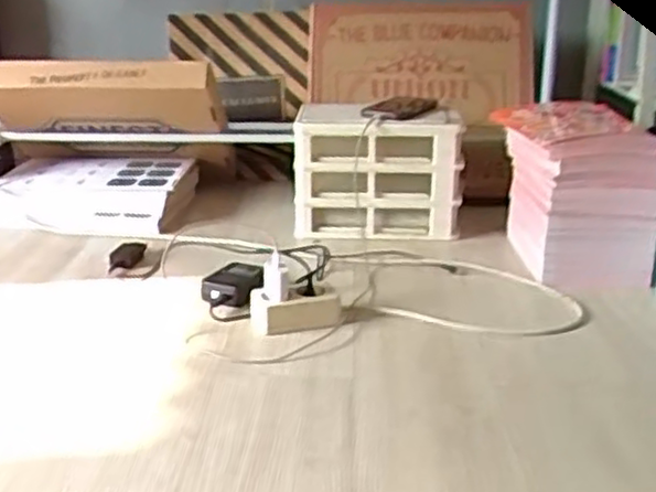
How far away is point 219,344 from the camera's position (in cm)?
101.0

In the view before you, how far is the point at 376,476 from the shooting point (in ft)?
2.500

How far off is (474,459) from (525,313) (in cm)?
35.2

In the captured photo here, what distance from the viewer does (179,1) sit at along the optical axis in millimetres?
1878

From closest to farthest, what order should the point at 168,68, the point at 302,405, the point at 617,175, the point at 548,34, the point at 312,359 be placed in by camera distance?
the point at 302,405 → the point at 312,359 → the point at 617,175 → the point at 168,68 → the point at 548,34

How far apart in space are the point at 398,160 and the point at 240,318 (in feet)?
1.358

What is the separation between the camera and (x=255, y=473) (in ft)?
2.507

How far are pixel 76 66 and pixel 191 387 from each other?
74.3 cm

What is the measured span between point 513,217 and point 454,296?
0.262 m

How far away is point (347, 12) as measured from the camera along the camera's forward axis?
154.3 centimetres

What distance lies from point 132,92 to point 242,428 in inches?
30.46

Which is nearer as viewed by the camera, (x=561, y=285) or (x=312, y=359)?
(x=312, y=359)

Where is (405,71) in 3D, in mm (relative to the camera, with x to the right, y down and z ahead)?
(148, -336, 1552)

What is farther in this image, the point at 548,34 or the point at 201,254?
the point at 548,34

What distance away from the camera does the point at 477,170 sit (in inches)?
59.76

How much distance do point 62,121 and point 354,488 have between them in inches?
41.91

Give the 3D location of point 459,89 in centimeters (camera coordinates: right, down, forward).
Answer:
(24.4, -29.1, 151.1)

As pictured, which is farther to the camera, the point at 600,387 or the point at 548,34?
the point at 548,34

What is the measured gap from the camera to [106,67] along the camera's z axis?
54.88 inches

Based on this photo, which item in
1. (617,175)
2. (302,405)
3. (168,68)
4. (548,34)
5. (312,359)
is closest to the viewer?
(302,405)

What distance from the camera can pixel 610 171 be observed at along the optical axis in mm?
1130

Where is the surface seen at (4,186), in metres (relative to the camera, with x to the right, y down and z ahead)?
(-0.597, -0.109, 1.457)

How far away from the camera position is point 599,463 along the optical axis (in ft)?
2.519
